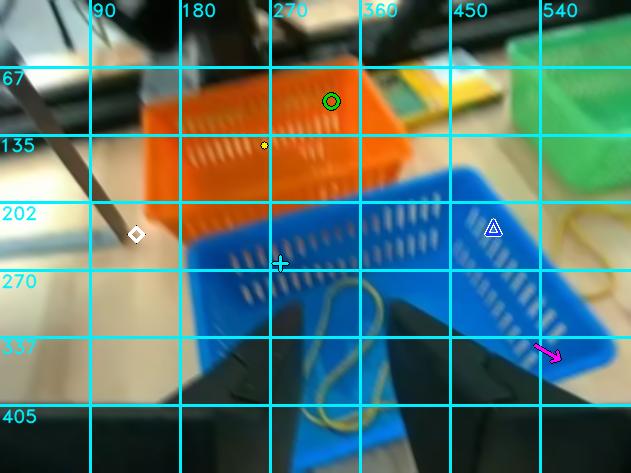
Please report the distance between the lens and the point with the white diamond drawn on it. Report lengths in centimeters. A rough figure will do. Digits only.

29

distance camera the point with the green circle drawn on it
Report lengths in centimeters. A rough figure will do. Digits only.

32

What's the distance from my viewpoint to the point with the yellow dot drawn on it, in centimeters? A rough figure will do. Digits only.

33

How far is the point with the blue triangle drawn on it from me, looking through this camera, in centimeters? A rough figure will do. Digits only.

21

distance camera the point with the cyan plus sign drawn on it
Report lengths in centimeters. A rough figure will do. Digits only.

23

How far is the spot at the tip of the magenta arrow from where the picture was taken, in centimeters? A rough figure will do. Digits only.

18

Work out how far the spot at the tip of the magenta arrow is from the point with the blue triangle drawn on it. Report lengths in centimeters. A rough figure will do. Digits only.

7

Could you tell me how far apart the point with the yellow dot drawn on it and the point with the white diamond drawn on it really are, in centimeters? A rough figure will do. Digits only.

11

